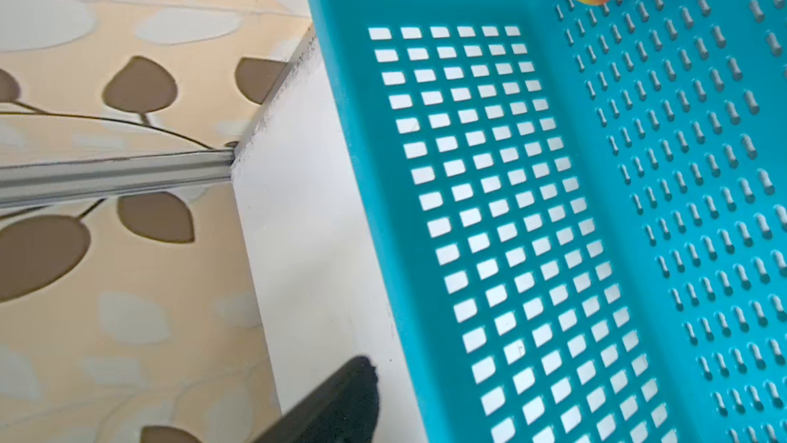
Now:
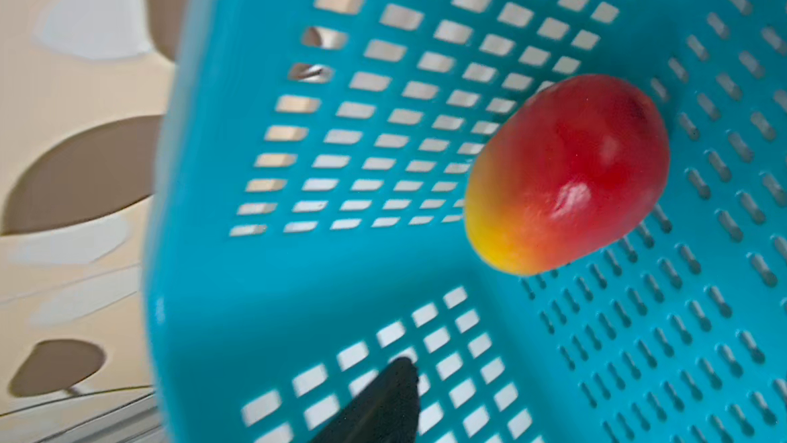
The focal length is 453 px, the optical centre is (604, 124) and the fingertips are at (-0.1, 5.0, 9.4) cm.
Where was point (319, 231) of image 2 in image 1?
out of view
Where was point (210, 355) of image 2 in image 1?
out of view
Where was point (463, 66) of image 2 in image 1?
out of view
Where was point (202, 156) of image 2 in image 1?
out of view
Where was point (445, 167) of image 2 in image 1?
out of view
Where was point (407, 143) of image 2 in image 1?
out of view
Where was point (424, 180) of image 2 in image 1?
out of view
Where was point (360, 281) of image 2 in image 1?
out of view
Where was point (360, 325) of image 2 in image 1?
[446, 15]
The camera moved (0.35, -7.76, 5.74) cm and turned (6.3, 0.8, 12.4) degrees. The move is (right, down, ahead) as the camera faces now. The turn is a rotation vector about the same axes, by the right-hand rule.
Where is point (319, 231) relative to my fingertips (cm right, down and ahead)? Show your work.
Same point in image 1: out of view, so can't triangulate
Depth by eye: about 15.4 cm
Right of the camera: about -9.8 cm
Down from the camera: about 3.4 cm
Offset = (right, down, depth) - fingertips = (-9.8, 3.4, 15.4) - (-0.1, 5.0, 9.4) = (-9.7, -1.6, 6.0) cm
Between the fingers? no
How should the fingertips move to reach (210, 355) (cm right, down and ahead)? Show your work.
Same point in image 1: out of view, so can't triangulate
Depth by eye: about 14.3 cm
Right of the camera: about -12.5 cm
Down from the camera: about 6.9 cm
Offset = (right, down, depth) - fingertips = (-12.5, 6.9, 14.3) - (-0.1, 5.0, 9.4) = (-12.4, 1.9, 4.9) cm
Between the fingers? no
